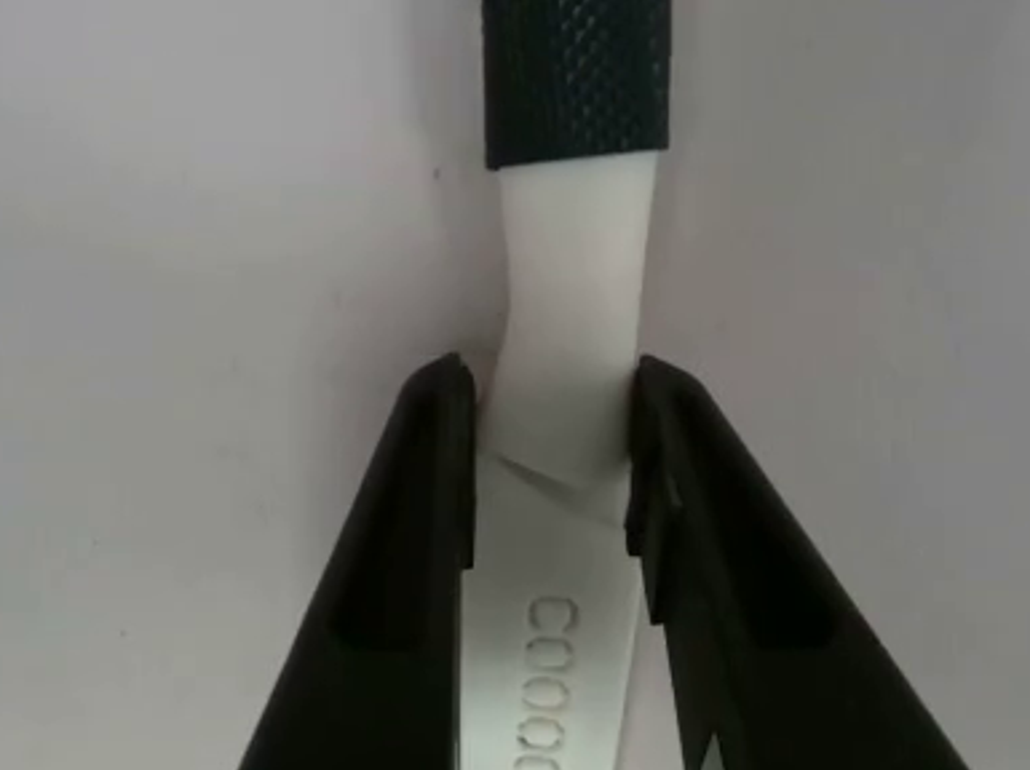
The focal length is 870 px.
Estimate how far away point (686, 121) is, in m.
0.114
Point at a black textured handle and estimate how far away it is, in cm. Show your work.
Position in the image: (573, 49)
Edge pixels: (482, 49), (670, 49)
Apparent size = 670 - 482 = 188 px
Real size ≈ 2.3 cm
Distance = focal length × real size / apparent size = 870 × 2.3 / 188 = 10.6 cm
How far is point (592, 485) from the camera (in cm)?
12.4
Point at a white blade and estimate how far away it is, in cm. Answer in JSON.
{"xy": [560, 330], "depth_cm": 11.5}
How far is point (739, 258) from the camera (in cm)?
11.9
